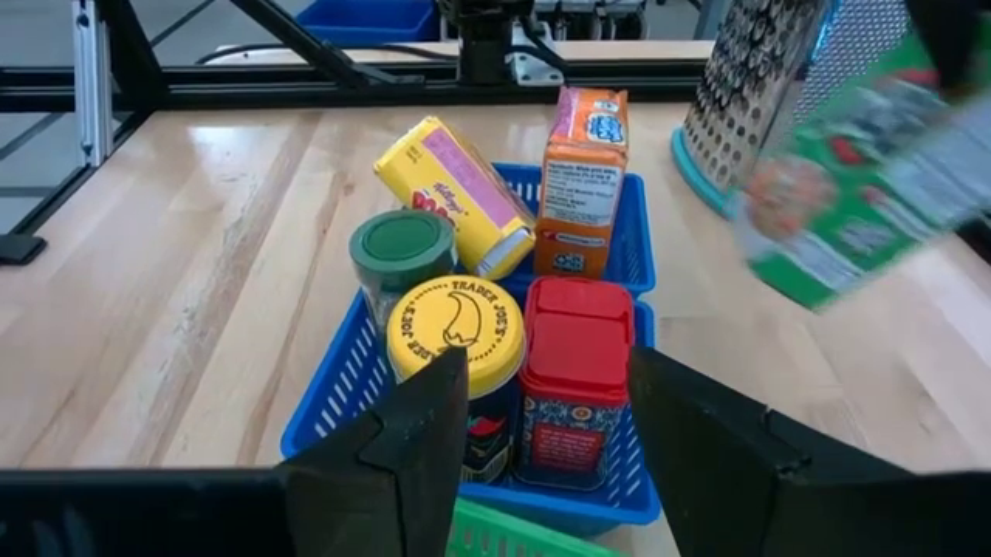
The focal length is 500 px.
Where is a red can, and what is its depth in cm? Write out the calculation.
Pixel: (579, 308)
Opposite edges: (565, 486), (583, 278)
Span in the image = √((583 − 565)² + (486 − 278)²) = 209 px
Real span ≈ 9.6 cm
Depth = focal length × real span / span in the image = 500 × 9.6 / 209 = 23.0 cm
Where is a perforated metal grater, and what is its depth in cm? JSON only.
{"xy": [754, 99], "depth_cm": 35.7}
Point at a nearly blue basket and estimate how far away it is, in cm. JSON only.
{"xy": [630, 254], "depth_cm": 29.9}
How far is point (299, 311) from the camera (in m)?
0.33
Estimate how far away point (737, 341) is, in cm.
31.1
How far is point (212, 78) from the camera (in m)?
0.55
